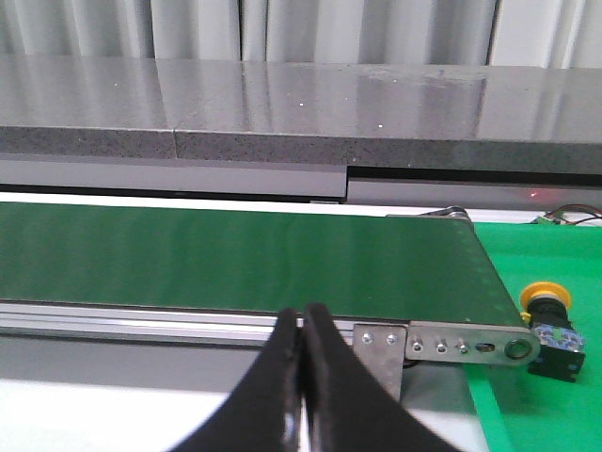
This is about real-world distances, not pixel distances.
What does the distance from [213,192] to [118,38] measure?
694mm

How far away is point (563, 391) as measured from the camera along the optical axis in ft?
1.114

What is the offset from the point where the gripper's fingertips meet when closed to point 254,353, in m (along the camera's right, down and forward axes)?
(-0.042, 0.081, 0.263)

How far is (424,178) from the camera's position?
605 millimetres

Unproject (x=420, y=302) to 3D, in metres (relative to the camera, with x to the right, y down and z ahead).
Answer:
(0.079, 0.059, 0.315)

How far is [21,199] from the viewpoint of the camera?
0.621 m

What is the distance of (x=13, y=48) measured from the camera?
108.9cm

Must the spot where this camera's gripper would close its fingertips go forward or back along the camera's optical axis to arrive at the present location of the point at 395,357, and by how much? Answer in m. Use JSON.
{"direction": "forward", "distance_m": 0.186}

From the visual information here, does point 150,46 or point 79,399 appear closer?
point 79,399

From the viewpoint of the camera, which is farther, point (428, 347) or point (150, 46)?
point (150, 46)

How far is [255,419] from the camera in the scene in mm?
69

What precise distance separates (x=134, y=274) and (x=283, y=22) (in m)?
0.845

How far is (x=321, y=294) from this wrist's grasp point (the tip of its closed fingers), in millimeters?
209

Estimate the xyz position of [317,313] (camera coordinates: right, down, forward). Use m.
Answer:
(0.003, 0.023, 0.110)

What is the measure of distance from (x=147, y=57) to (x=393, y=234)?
0.910 meters

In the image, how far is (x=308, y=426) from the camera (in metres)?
0.099

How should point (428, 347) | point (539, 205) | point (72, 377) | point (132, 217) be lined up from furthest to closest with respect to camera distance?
1. point (539, 205)
2. point (132, 217)
3. point (72, 377)
4. point (428, 347)

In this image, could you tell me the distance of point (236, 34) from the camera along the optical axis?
1072mm

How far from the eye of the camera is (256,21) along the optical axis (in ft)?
3.450

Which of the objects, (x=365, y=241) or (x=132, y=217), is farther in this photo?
(x=132, y=217)

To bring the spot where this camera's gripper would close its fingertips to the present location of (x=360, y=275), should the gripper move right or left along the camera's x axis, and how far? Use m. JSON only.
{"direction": "right", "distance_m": 0.041}

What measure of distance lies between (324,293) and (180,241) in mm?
140

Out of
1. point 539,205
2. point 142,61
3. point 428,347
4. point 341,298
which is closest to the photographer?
point 428,347

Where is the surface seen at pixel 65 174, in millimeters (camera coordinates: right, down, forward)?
(-323, -56, 626)

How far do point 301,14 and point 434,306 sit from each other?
885mm

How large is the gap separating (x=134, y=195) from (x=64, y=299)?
33.2 cm

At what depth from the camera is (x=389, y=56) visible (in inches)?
42.00
